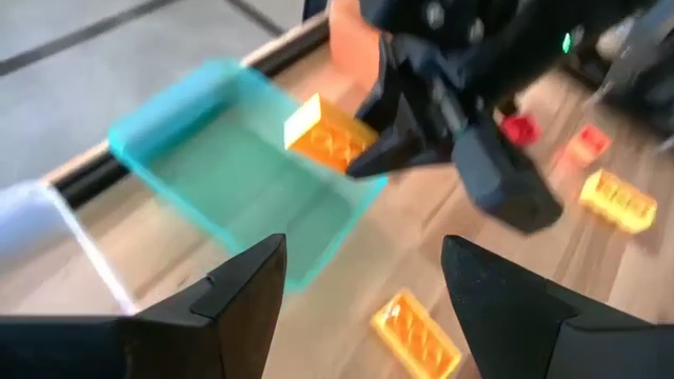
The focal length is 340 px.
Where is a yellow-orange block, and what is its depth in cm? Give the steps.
Pixel: (422, 346)
Edge pixels: (397, 356), (436, 323)
Apparent size = √((436 − 397)² + (356 − 323)²) = 51 px
Physical size ≈ 3.9 cm
Depth = focal length × physical size ÷ apparent size = 340 × 3.9 ÷ 51 = 26.0 cm
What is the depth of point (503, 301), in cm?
7.4
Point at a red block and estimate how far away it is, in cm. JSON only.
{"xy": [520, 127], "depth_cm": 38.3}
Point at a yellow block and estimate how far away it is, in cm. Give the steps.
Pixel: (326, 135)
Edge pixels: (312, 159), (342, 112)
Apparent size = √((342 − 312)² + (159 − 112)²) = 56 px
Physical size ≈ 3.7 cm
Depth = focal length × physical size ÷ apparent size = 340 × 3.7 ÷ 56 = 22.5 cm
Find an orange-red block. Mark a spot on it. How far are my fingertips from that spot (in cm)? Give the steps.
Where the fingertips would meet: at (370, 252), depth ≈ 11.0 cm
Orange-red block: at (588, 145), depth ≈ 39.1 cm
Forward = object depth − fingertip depth = 39.1 − 11.0 = 28.1 cm
Right of the fingertips ≈ 27.8 cm
Down from the fingertips ≈ -7.4 cm
Straight-line distance = √(forward² + right² + down²) = √(28.1² + 27.8² + (-7.4)²) = 40.2 cm
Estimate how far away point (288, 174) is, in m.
0.329
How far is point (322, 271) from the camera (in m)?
0.290
